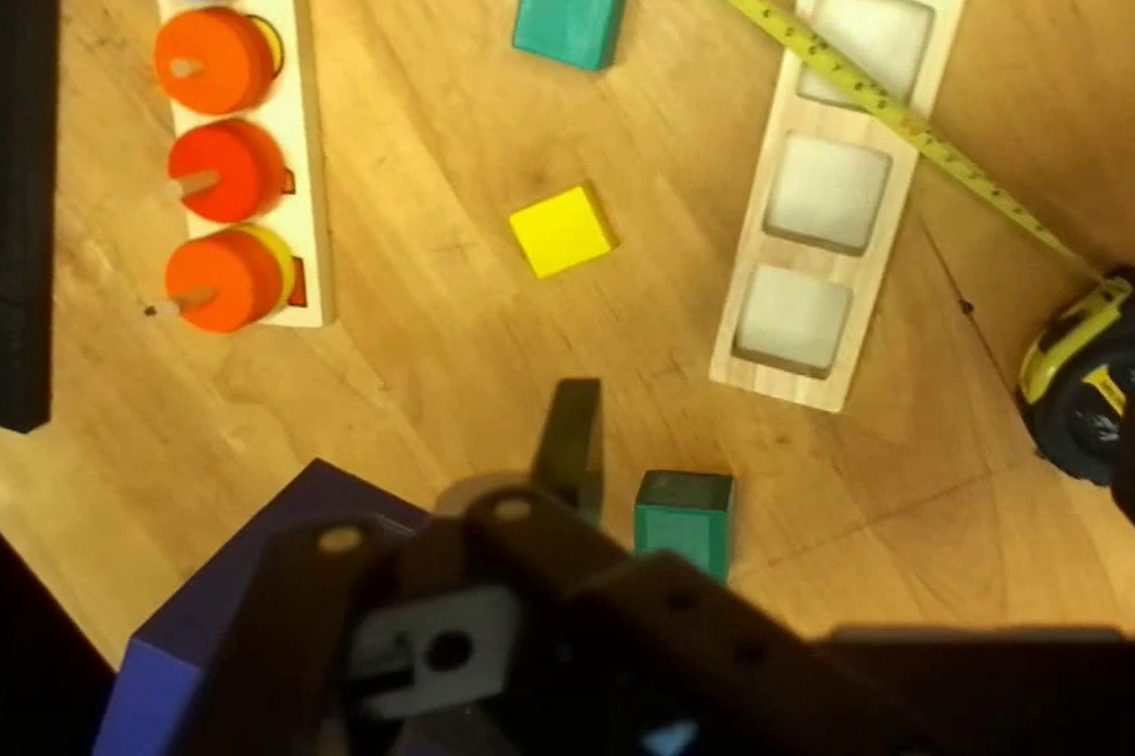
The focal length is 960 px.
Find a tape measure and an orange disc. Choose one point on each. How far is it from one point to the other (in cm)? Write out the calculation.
Tape measure: at (1114, 346), depth ≈ 32.1 cm
Orange disc: at (213, 67), depth ≈ 33.9 cm
Offset in the image plane ≈ 32.3 cm
Depth offset = 33.9 - 32.1 = 1.8 cm
Distance = √(offset in the image plane² + depth offset²) = √(32.3² + 1.8²) = 32.4 cm
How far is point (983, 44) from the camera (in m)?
0.33
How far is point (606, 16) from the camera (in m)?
0.32
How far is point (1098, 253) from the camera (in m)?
0.35
